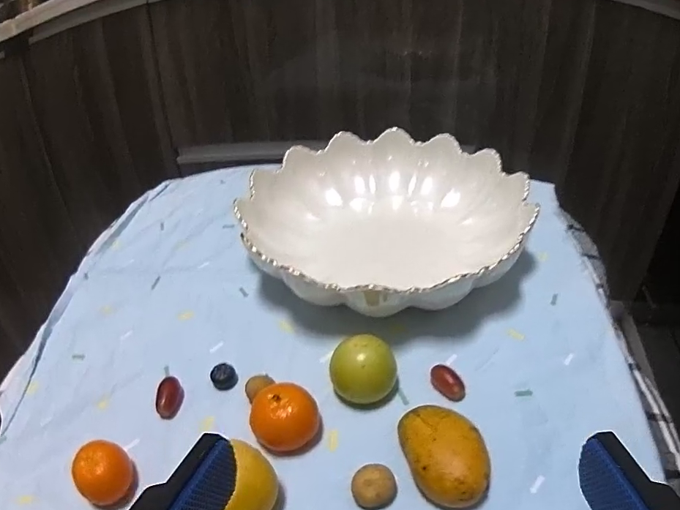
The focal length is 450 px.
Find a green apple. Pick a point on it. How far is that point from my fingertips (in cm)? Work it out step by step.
Where the fingertips would meet: at (410, 433), depth ≈ 12.9 cm
Green apple: at (361, 367), depth ≈ 30.2 cm
Forward = object depth − fingertip depth = 30.2 − 12.9 = 17.3 cm
Right of the fingertips ≈ -3.1 cm
Down from the fingertips ≈ 0.3 cm
Straight-line distance = √(forward² + right² + down²) = √(17.3² + (-3.1)² + 0.3²) = 17.6 cm
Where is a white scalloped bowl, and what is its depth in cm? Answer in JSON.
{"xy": [394, 222], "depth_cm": 49.2}
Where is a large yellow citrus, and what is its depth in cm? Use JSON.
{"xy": [255, 486], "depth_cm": 23.1}
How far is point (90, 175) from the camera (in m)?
0.815
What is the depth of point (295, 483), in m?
0.274
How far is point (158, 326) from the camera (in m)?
0.368
